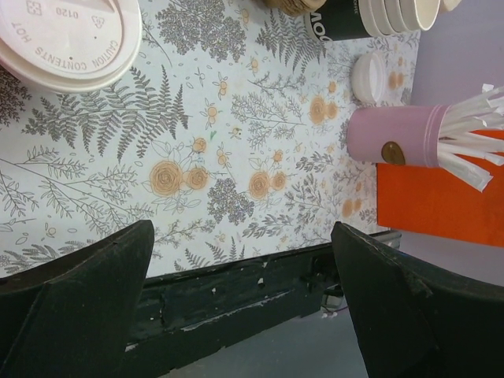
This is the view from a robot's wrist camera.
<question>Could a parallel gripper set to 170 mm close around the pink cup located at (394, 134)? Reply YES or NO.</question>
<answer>YES</answer>
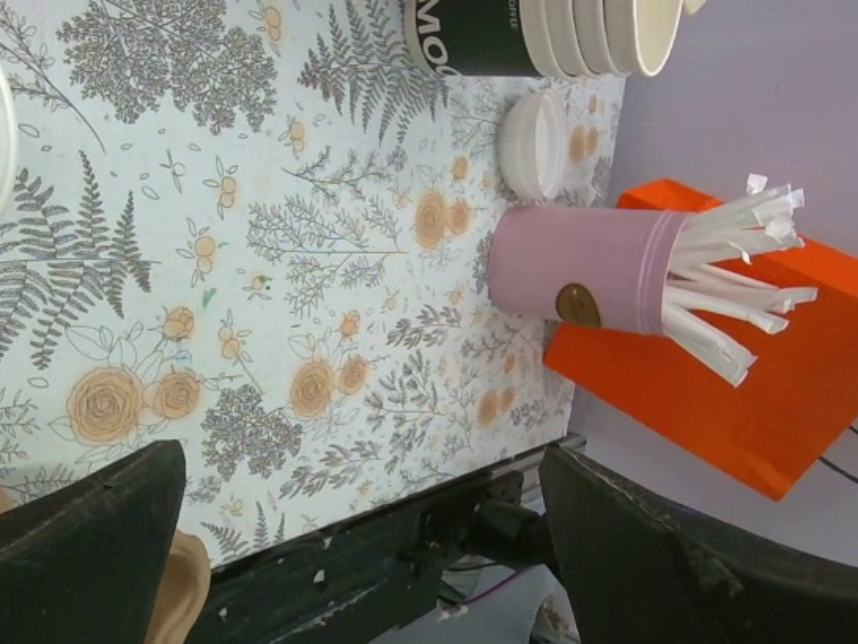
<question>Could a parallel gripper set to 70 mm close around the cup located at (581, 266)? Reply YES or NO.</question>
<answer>NO</answer>
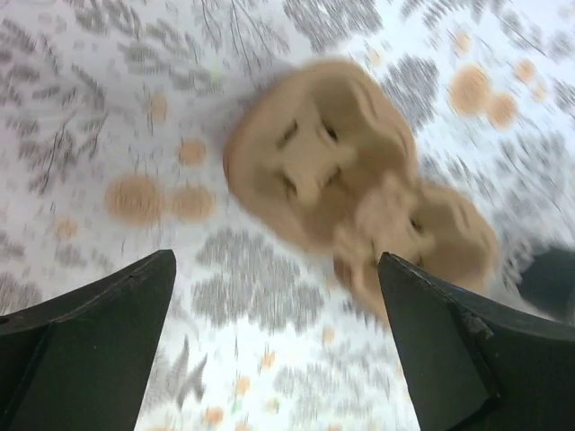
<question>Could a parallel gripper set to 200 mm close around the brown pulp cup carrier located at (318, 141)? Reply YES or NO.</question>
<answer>YES</answer>
